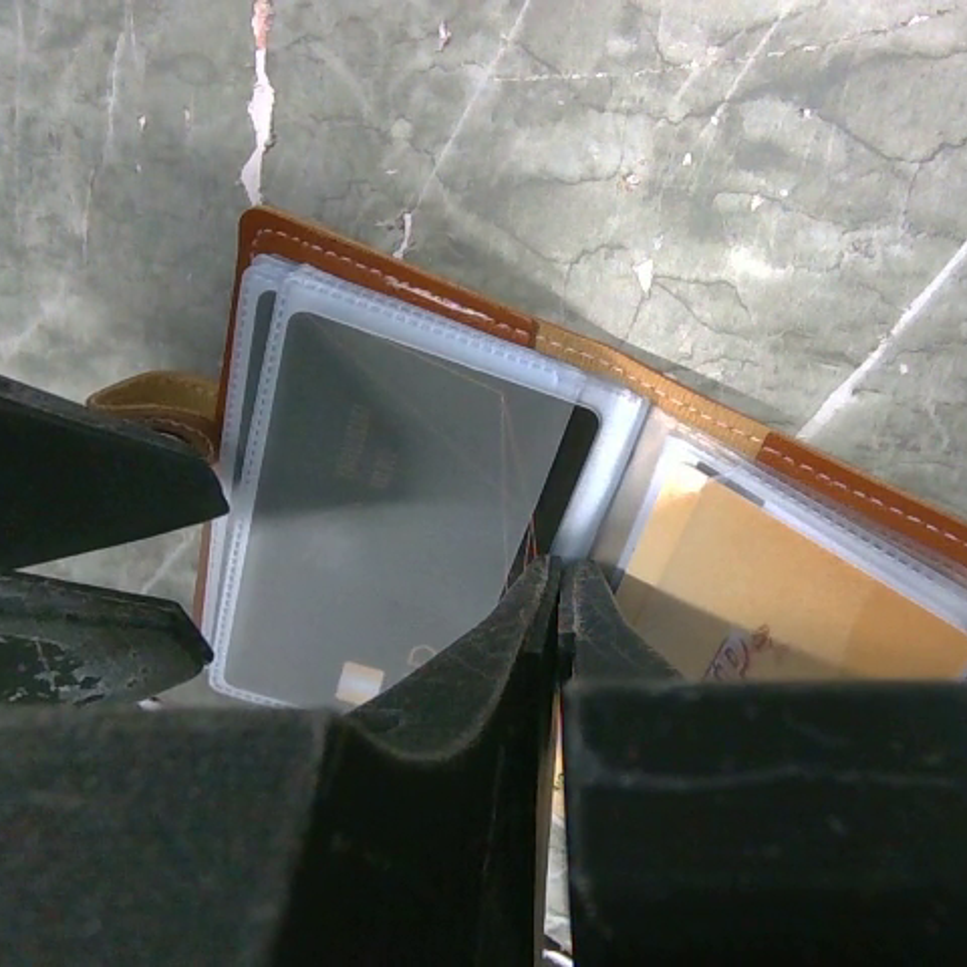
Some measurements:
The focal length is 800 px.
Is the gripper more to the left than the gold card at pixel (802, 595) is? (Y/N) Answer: Y
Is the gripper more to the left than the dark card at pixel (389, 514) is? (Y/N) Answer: N
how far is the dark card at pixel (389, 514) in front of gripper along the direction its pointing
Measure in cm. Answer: 0.6 cm in the pointing direction.
